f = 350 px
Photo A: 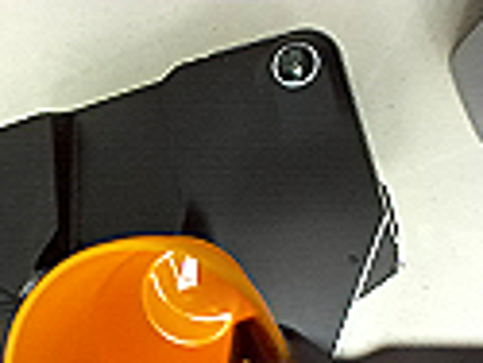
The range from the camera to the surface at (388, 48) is 678 mm.
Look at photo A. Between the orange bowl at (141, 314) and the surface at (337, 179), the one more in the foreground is the orange bowl at (141, 314).
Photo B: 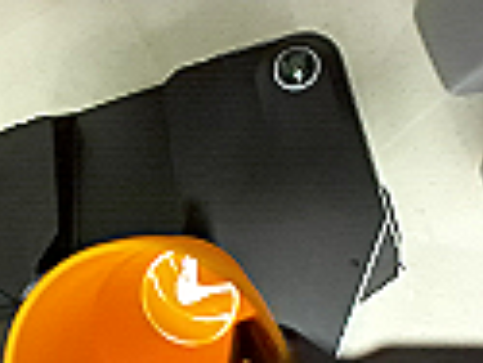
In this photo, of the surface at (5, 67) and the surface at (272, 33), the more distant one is the surface at (5, 67).
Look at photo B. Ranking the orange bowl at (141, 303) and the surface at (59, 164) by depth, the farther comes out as the surface at (59, 164).
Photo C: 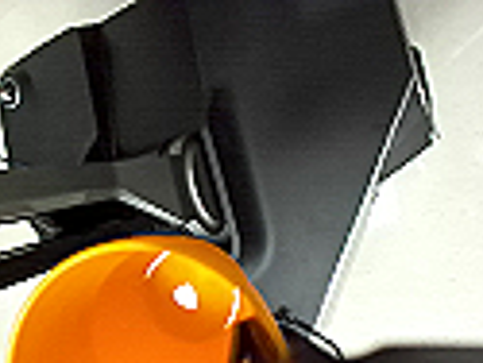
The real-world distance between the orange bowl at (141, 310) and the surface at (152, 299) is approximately 8 mm.
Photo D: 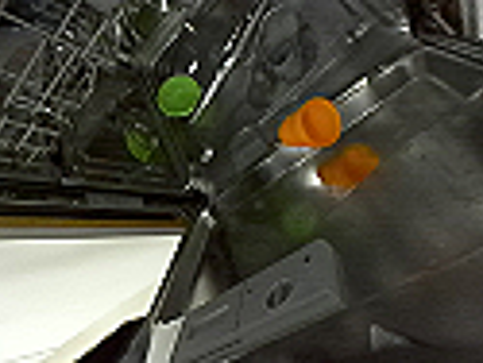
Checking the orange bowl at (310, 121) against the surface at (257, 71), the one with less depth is the orange bowl at (310, 121).
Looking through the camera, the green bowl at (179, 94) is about 914 mm away.
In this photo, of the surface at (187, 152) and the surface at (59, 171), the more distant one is the surface at (187, 152).
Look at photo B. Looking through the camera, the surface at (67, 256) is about 474 mm away.
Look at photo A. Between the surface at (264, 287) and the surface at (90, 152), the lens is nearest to the surface at (264, 287).
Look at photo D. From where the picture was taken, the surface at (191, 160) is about 904 mm away.
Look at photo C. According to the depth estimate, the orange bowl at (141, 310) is 177 mm from the camera.
